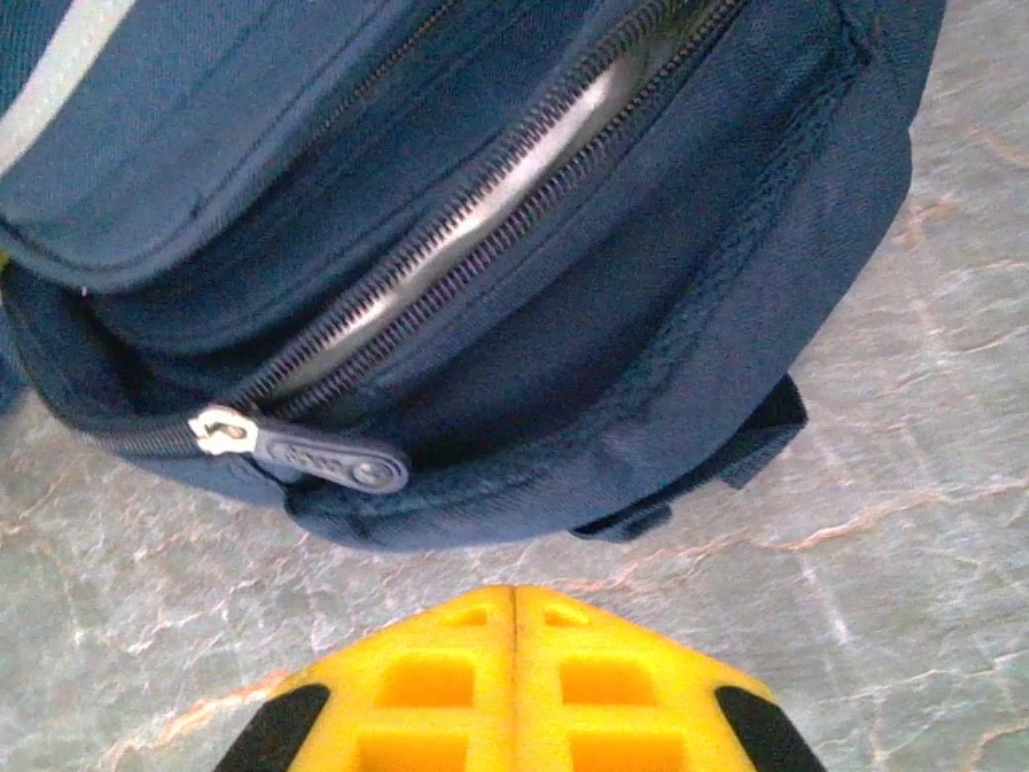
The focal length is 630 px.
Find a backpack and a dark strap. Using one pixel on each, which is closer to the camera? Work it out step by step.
Backpack: pixel (415, 274), depth ≈ 12.5 cm
Dark strap: pixel (774, 425), depth ≈ 15.6 cm
Depths: 12.5 < 15.6
Closer to the camera: backpack
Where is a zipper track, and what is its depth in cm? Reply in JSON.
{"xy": [166, 435], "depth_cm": 13.8}
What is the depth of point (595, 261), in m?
0.135
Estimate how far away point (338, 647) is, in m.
0.193
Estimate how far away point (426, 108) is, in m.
0.147
